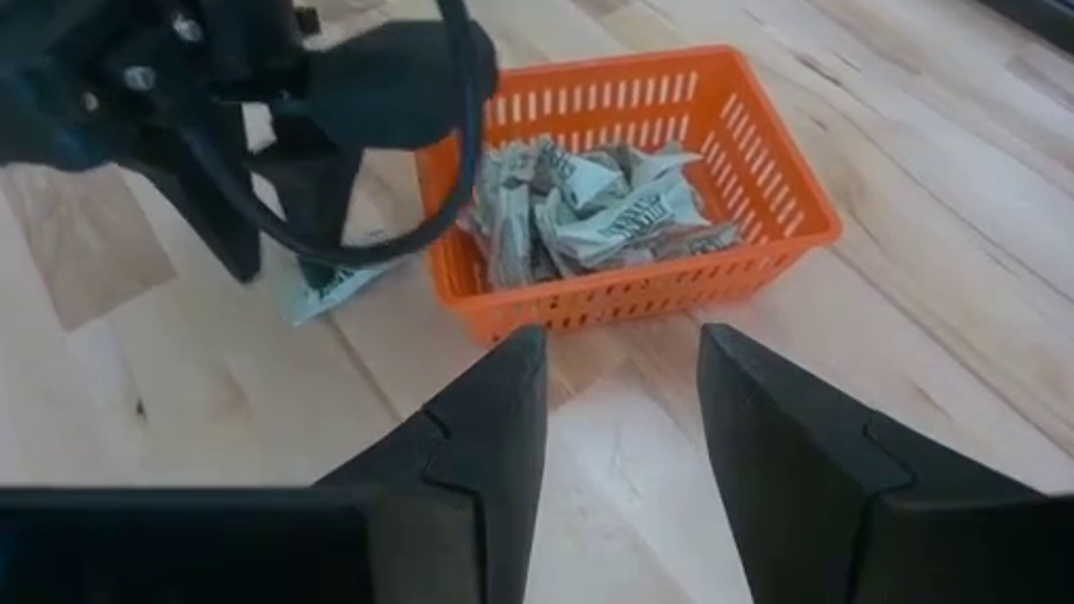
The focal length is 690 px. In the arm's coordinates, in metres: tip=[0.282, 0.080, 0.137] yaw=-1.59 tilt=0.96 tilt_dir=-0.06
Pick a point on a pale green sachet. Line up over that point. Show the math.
Pale green sachet: pixel (334, 288)
Going straight down, the gripper lands at: (560, 544)
Offset right in the image ≈ -0.096 m
Offset up in the image ≈ 0.097 m
Image right, in the arm's axes = (cos(yaw), sin(yaw)) = (cos(-1.59), sin(-1.59)) = (-0.019, -1.000)
Image up, in the arm's axes = (-sin(yaw), cos(yaw)) = (1.000, -0.019)
Move = offset right * image right + offset up * image up = -0.096 * (-0.019, -1.000) + 0.097 * (1.000, -0.019) = (0.099, 0.094) m
New position = tip + move = (0.282, 0.080) + (0.099, 0.094) = (0.381, 0.174) m
Distance to move = sqrt(0.099^2 + 0.094^2) = 0.137 m
Lined up before the move (within 0.02 m)? 0.137 >= 0.02, so no
